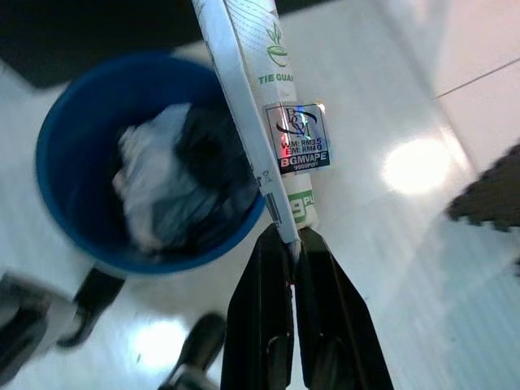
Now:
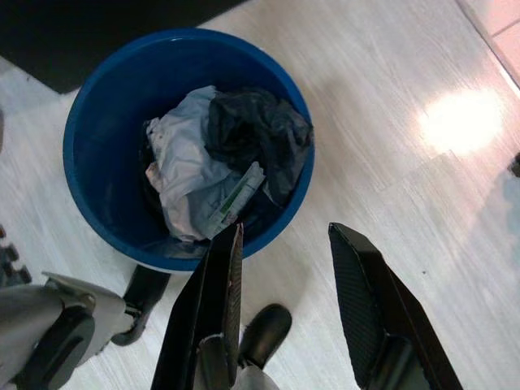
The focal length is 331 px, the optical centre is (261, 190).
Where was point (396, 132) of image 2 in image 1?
[353, 168]
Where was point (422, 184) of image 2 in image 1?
[371, 217]
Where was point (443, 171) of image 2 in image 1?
[390, 208]
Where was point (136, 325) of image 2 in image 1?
[83, 328]
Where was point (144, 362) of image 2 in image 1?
[85, 368]
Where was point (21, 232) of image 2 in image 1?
out of view
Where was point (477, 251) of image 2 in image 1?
[413, 283]
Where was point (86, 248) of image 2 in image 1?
[41, 246]
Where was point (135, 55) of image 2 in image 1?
[119, 70]
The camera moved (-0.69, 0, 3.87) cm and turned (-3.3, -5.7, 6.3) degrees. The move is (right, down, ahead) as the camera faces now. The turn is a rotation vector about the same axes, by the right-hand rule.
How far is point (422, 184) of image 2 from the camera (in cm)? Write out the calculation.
Match in image 1: (371, 217)
Lens distortion: small
With the camera's turn undone = (371, 217) rotated by (3.3, 5.7, -6.3) degrees = (410, 184)
Parallax in x = 410 - 422 = -12 px
Pixels from centre = 410 - 261 = 149 px
Depth = (focal length * move right - pixels from centre * move ahead) / parallax = (331 * (-0.69) - 149 * 3.87) / (-12) = (-228.39 - 576.63) / (-12) = -805.02 / (-12) = 67.1 cm
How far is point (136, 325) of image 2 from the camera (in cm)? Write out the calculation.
Match in image 1: (83, 328)
Lens distortion: small
With the camera's turn undone = (83, 328) rotated by (3.3, 5.7, -6.3) degrees = (141, 316)
Parallax in y = 316 - 325 = -9 px, too small to triangulate
Depth by eye ~ 55.2 cm
